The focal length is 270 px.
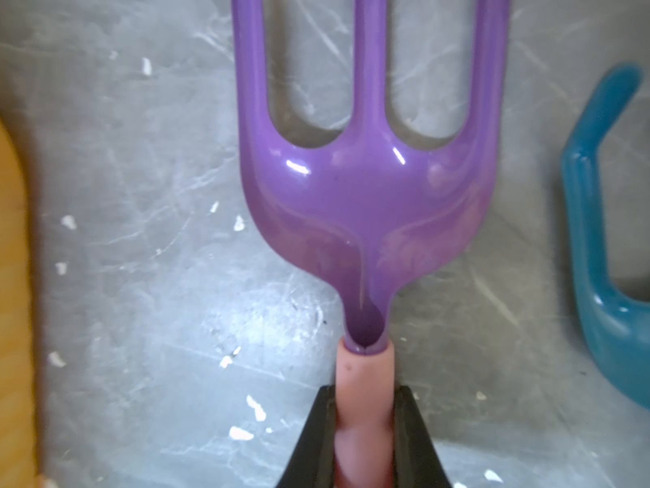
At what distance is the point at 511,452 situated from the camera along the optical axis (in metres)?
0.090

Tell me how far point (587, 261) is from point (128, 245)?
150mm

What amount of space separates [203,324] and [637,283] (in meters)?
0.144

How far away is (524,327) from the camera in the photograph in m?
0.082

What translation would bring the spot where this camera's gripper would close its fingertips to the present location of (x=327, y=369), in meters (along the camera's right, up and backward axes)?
(-0.011, 0.008, -0.006)

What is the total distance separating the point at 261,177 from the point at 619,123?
10.2 cm

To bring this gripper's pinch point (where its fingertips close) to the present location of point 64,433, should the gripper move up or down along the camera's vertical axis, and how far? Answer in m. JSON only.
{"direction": "down", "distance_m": 0.025}

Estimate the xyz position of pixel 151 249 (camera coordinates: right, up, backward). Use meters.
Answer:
(-0.061, -0.002, -0.107)

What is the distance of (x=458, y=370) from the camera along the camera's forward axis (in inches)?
3.51

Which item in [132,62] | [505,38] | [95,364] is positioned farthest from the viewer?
[95,364]

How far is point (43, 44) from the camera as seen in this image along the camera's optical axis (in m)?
0.101

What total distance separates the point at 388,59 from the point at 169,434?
155 mm

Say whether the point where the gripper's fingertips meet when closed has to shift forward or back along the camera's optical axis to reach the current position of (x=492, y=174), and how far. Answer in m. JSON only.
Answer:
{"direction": "back", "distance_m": 0.020}

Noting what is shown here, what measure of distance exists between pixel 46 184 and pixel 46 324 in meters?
0.053

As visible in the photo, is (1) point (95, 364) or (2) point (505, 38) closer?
(2) point (505, 38)

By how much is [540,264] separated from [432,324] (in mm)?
38

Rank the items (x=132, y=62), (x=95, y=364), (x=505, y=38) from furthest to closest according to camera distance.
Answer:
(x=95, y=364) → (x=132, y=62) → (x=505, y=38)

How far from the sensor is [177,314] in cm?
11.0

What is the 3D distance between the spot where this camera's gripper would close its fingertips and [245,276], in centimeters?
5.7

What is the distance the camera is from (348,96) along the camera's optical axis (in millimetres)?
82

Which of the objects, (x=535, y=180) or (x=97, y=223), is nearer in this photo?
(x=535, y=180)

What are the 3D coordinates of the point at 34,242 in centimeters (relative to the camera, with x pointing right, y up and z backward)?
(-10.7, 0.1, -11.7)

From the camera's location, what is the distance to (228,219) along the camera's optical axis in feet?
0.321

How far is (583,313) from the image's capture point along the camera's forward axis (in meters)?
0.073

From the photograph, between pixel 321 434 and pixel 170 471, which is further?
pixel 170 471

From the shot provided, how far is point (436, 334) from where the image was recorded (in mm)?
89

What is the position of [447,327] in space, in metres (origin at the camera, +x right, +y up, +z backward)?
(0.041, -0.026, -0.087)
